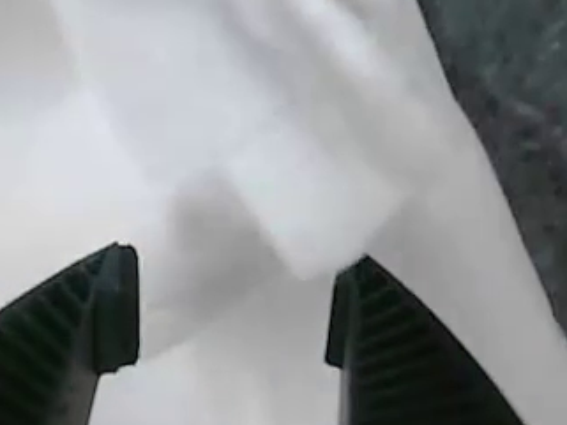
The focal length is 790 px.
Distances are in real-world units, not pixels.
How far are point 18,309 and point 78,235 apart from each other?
0.141 ft

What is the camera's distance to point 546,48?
0.157 metres

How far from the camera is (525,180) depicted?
167 millimetres

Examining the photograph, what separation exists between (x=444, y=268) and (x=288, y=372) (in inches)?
1.59

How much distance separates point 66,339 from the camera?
0.107 m

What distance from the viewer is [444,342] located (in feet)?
0.365

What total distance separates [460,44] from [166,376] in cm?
8.9

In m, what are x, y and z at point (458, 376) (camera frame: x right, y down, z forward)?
(0.021, 0.020, 0.105)

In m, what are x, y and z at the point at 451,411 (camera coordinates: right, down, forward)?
(0.019, 0.023, 0.098)

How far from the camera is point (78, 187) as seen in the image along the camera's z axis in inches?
5.78

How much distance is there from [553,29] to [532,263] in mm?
48

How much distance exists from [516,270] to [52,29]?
0.101 meters

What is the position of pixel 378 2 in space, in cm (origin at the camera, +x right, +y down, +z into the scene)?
(1.6, -3.6, 13.7)

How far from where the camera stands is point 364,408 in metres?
0.098

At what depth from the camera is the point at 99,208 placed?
14.7cm

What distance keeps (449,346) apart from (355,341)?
0.040 ft

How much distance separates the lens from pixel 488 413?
0.098 meters

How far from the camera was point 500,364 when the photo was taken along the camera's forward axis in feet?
0.557
